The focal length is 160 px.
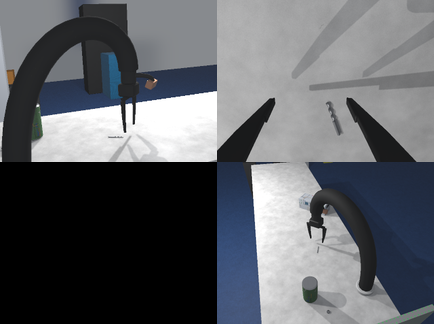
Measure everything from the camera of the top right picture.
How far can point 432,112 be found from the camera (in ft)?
0.720

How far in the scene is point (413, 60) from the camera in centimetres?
19.3

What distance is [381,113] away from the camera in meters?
0.212

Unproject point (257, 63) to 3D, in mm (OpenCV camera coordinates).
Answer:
(-77, -19, 173)

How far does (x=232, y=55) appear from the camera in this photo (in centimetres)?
16.7

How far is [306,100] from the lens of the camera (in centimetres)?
19.5

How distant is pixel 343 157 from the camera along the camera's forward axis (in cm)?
23.1

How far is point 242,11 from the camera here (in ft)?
0.507

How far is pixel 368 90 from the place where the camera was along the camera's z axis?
0.199 metres

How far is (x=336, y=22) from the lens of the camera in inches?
6.65
